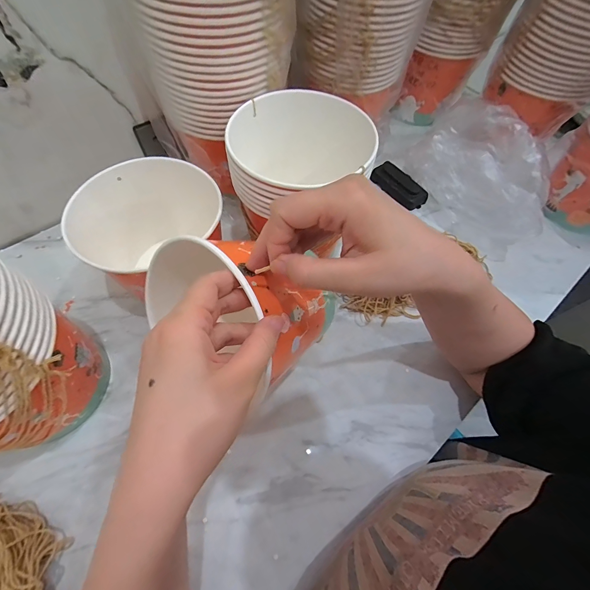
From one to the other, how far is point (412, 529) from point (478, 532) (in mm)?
50

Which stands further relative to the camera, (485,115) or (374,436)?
(485,115)

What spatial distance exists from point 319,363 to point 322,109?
31.7cm

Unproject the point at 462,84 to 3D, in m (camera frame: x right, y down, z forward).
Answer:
(0.324, -0.406, 0.575)

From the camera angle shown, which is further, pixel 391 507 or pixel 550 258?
pixel 550 258

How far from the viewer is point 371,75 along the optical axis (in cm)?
43.4

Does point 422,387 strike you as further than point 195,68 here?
Yes

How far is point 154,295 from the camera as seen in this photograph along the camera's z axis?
30.5cm

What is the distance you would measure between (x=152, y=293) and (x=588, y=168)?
0.630 m

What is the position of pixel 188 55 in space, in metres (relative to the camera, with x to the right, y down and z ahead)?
(-0.114, -0.255, 0.318)

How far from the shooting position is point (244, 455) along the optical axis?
1.112ft

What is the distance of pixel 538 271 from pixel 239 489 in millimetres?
535

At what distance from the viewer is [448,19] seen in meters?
0.481

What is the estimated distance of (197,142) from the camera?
395mm

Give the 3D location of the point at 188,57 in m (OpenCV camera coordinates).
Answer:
(-0.114, -0.254, 0.319)

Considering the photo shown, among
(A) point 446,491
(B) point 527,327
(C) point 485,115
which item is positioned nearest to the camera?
(A) point 446,491

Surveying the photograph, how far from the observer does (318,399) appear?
374mm

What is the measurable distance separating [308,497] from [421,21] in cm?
64.4

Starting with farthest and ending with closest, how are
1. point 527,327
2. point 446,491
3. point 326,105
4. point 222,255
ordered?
point 326,105
point 527,327
point 446,491
point 222,255

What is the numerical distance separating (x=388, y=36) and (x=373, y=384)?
0.464m

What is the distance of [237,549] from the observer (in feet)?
0.992

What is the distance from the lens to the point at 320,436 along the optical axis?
354 millimetres

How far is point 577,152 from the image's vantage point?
460mm
